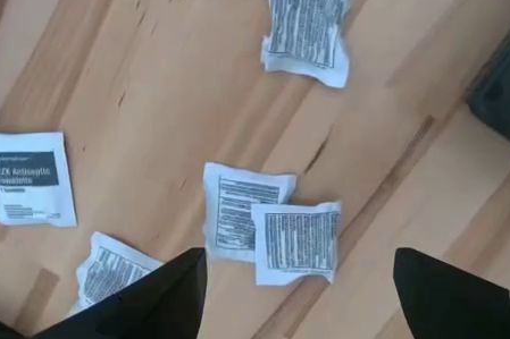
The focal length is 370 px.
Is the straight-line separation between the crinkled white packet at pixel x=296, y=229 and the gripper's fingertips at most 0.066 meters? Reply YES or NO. NO
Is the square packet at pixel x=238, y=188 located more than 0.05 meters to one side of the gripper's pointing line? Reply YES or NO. NO
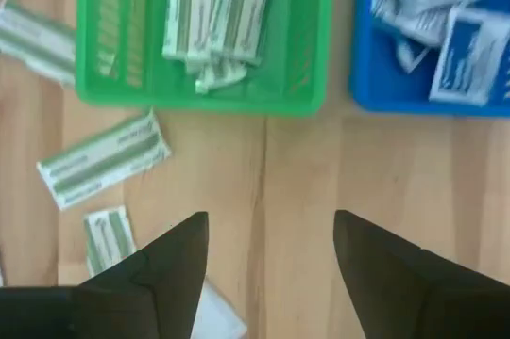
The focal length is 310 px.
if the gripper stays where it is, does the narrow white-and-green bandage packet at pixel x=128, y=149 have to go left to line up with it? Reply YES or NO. NO
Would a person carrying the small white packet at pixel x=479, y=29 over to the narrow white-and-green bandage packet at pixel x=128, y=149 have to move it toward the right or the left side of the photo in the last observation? left
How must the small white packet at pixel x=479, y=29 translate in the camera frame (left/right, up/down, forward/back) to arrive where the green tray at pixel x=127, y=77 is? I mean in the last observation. left: 0.196 meters / down: 0.025 meters / forward: 0.004 meters
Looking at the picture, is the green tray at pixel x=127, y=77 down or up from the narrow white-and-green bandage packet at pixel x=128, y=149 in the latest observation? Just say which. up
